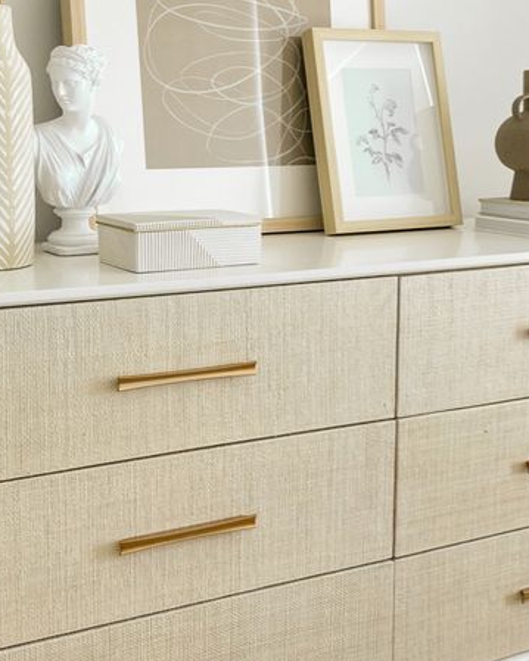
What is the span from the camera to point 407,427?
62.8 inches

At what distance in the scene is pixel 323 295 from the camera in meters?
1.49

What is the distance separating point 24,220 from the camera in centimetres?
147

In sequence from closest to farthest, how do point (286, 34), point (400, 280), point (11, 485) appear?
point (11, 485)
point (400, 280)
point (286, 34)

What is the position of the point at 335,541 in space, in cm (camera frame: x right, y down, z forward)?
(10, 28, 156)

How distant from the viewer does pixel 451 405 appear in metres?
1.63

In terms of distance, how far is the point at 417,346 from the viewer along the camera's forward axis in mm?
1579

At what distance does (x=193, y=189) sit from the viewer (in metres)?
1.83

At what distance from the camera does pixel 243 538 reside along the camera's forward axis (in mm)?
1486

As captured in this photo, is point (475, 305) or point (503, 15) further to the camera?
point (503, 15)

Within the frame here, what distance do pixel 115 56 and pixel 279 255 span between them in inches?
16.5

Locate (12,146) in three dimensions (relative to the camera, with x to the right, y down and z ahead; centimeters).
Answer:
(-32, -24, 145)

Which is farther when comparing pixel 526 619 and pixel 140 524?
pixel 526 619

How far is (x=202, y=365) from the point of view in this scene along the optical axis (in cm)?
141

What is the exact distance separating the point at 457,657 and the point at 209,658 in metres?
0.43

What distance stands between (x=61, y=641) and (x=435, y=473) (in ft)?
1.89

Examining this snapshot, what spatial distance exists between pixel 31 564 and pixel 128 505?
13cm

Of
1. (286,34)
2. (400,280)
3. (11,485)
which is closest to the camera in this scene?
(11,485)

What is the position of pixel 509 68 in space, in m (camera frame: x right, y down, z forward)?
(0.48, -0.51, 2.23)

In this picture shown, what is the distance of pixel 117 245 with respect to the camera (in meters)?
1.46

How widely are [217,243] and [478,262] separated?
0.39 meters

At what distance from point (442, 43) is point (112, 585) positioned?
124cm

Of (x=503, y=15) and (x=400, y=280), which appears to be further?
(x=503, y=15)
